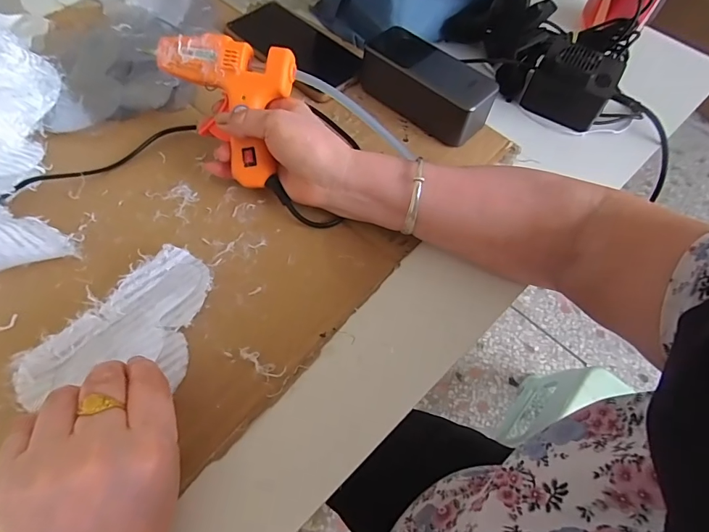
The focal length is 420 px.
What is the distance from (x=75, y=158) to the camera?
1.289ft

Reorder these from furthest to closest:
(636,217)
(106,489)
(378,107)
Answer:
(378,107) > (636,217) > (106,489)

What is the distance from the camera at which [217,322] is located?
1.025ft

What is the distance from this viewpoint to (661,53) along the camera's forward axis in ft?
1.88

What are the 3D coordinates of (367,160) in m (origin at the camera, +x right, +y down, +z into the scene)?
(0.010, -0.081, 0.325)

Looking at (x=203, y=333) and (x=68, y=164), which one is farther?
(x=68, y=164)

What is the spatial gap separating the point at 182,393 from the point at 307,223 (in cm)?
16.1

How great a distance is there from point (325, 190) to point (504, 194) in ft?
0.45

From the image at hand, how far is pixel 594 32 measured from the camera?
471mm

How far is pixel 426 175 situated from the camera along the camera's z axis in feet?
1.08

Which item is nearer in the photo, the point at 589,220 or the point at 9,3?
the point at 589,220

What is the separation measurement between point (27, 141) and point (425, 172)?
350 millimetres

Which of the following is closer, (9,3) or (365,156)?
(365,156)

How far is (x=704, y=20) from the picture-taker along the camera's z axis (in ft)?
4.89

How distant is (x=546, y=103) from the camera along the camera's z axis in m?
0.44

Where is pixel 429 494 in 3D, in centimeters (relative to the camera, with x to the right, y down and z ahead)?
(6.6, 20.0, 36.9)

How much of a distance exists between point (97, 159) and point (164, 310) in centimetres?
19.0

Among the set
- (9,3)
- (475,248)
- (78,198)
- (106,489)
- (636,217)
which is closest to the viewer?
(106,489)

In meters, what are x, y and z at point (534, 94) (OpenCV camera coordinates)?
(0.190, -0.181, 0.445)

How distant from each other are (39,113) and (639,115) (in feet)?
1.93

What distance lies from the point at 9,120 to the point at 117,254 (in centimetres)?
15.8

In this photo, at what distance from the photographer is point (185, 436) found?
27.4cm

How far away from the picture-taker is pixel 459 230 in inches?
12.73
